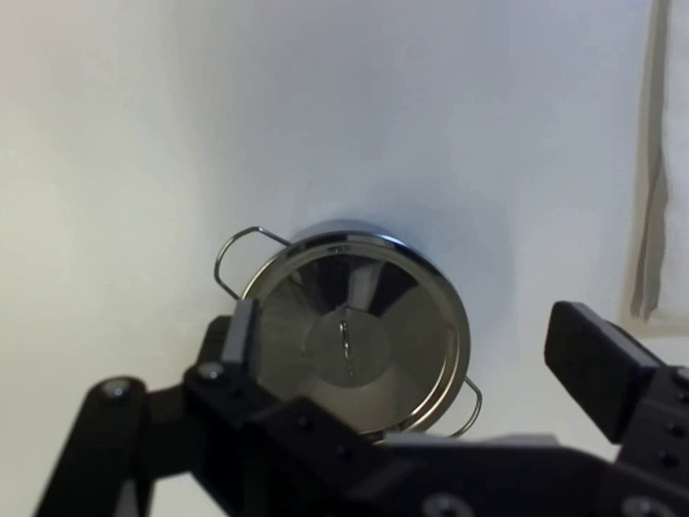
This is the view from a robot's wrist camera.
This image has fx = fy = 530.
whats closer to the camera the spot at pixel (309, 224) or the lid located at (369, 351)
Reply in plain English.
Depth-wise, of the spot at pixel (309, 224) and the lid located at (369, 351), the nearer is the lid located at (369, 351).
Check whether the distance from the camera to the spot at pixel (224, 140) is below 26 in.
Yes.
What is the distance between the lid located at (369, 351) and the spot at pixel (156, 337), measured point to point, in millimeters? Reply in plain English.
The 3D distance between the lid located at (369, 351) and the spot at pixel (156, 337) comes to 141 mm.
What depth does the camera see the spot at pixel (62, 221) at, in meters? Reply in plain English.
The spot at pixel (62, 221) sits 0.28 m from the camera.
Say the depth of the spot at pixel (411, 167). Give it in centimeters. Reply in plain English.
The spot at pixel (411, 167) appears at a camera distance of 27 cm.
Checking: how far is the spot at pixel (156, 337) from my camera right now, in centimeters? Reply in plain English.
The estimated depth of the spot at pixel (156, 337) from the camera is 30 cm.
